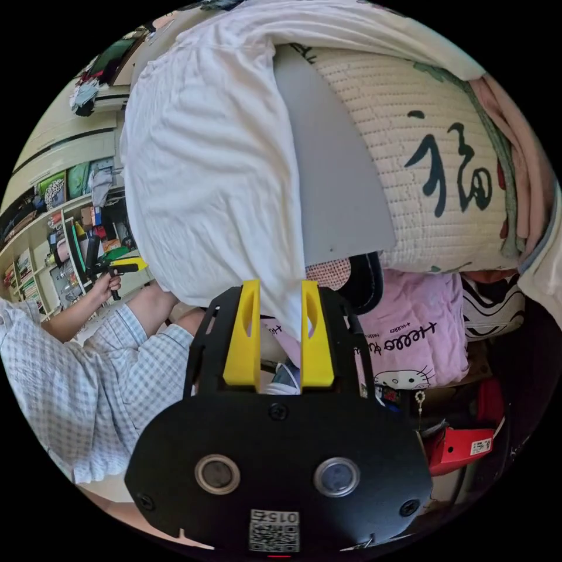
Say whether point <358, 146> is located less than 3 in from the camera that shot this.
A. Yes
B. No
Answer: B.
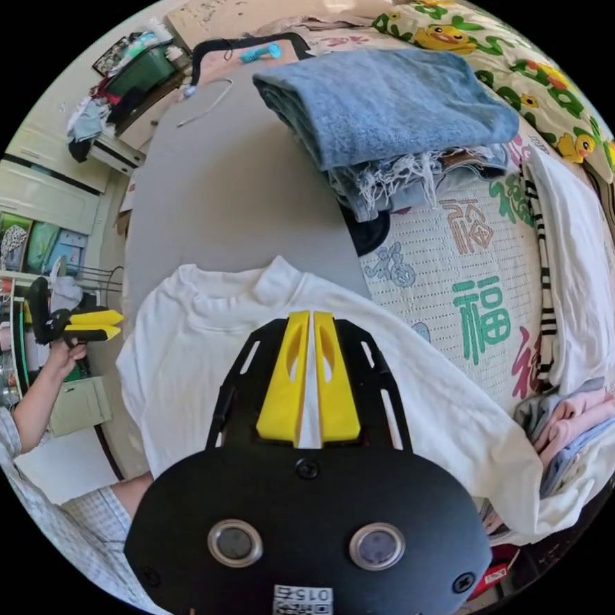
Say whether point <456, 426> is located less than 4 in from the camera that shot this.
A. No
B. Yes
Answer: A.
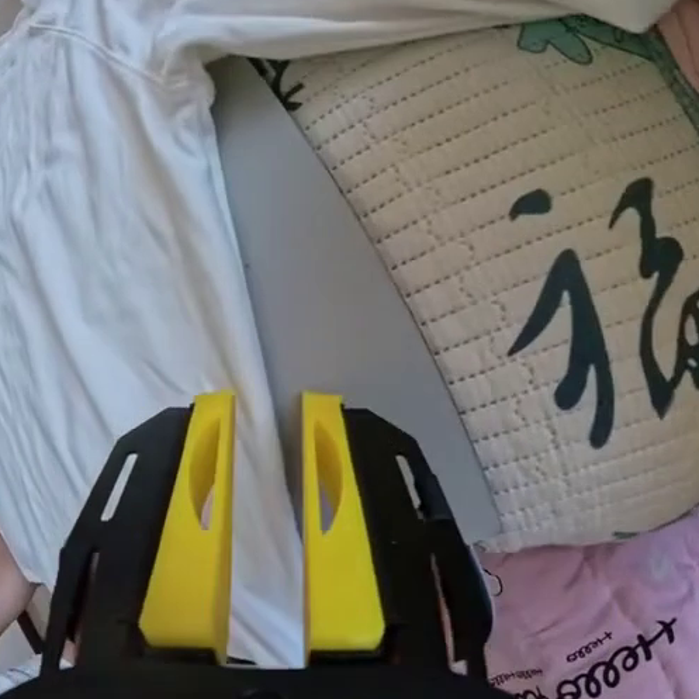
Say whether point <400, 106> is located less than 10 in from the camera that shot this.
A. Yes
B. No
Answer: A.
